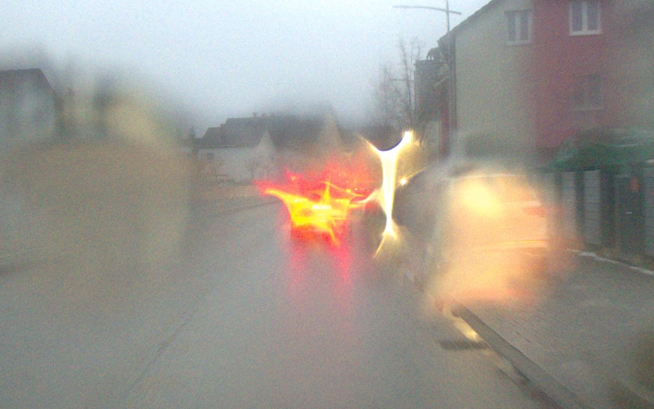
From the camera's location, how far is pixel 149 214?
25647 millimetres

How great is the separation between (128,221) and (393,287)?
1258 cm

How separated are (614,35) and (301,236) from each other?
608 inches

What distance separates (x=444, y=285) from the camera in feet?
42.4

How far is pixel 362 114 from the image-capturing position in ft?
128

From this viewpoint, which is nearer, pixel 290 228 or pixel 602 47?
pixel 290 228

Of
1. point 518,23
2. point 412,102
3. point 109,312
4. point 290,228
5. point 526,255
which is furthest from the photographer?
point 518,23

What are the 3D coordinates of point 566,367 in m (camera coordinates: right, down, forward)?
(2.01, 1.30, 6.96)

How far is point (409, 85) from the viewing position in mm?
25215

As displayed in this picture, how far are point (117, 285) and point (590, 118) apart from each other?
23425 millimetres

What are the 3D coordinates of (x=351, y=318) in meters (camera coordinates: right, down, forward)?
(0.29, 1.27, 9.55)

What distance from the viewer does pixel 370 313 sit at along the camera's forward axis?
392 inches

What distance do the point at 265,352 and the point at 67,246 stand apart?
10071 mm

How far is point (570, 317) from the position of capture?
9.26 m

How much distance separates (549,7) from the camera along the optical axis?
31377 millimetres

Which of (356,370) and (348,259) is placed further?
(348,259)

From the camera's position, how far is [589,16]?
31.3 metres

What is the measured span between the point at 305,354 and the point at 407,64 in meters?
18.6

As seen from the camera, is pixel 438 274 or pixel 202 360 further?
pixel 438 274

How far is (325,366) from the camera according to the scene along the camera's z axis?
705 cm

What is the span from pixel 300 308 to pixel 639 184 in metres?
6.78

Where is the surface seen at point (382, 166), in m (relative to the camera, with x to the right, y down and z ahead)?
(2.63, -1.73, 38.95)

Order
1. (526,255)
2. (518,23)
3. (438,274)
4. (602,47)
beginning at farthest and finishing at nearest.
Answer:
(518,23)
(602,47)
(438,274)
(526,255)
